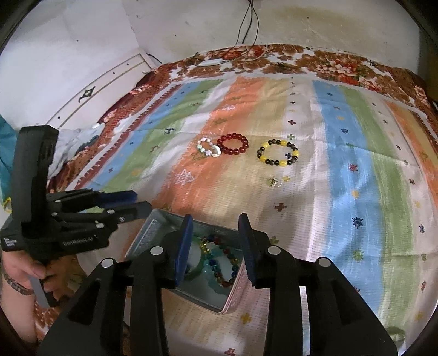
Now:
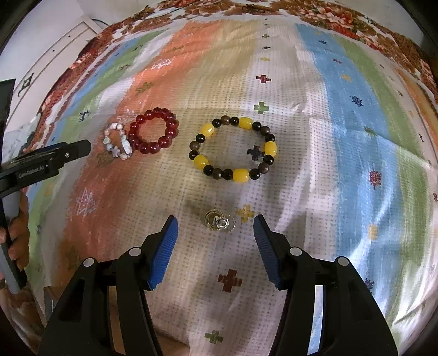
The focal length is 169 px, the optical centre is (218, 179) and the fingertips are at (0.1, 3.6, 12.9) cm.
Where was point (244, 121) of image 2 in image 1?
[283, 142]
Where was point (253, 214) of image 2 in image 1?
[289, 178]
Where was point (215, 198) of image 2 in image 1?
[271, 173]
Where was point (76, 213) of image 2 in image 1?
[175, 182]
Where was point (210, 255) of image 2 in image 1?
[270, 197]
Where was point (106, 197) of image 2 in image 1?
[204, 174]
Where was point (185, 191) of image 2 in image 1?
[255, 171]
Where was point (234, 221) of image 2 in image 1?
[281, 182]
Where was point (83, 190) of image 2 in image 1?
[182, 170]
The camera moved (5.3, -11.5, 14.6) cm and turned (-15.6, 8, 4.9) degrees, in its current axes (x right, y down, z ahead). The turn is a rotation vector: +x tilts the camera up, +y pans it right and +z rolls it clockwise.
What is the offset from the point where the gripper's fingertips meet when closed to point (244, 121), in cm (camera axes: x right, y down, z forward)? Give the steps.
Same point in image 1: (283, 142)
Lens distortion: too large to triangulate
Depth ≈ 16.1 cm
Right of the camera ≈ 2.7 cm
Down from the camera ≈ -5.8 cm
Offset = (right, down, depth) − fingertips = (2.7, -5.8, 16.1) − (0.1, 3.6, 12.9) = (2.6, -9.4, 3.2) cm
Between the fingers? no
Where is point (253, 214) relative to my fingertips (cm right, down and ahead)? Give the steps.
Same point in image 1: (289, 178)
Lens distortion: small
Without the rotation = (289, 178) rotated by (15.6, -8, -4.9) degrees = (263, 127)
Parallax in y = 127 − 214 = -87 px
Pixels from centre = 127 − 179 = -52 px
Depth = (focal length × move down − pixels from centre × move ahead) / parallax = (169 × (-11.5) − (-52) × 14.6) / (-87) = (-1943.5 − (-759.2)) / (-87) = -1184.3 / (-87) = 13.6 cm
Right of the camera = (x − centre x) × depth / focal length = (253 − 218) × 13.6 / 169 = 2.8 cm
Down from the camera = (y − centre y) × depth / focal length = (214 − 179) × 13.6 / 169 = 2.8 cm
Offset = (right, down, depth) − fingertips = (2.8, 2.8, 13.6) − (0.1, 3.6, 12.9) = (2.7, -0.8, 0.7) cm
Between the fingers? maybe
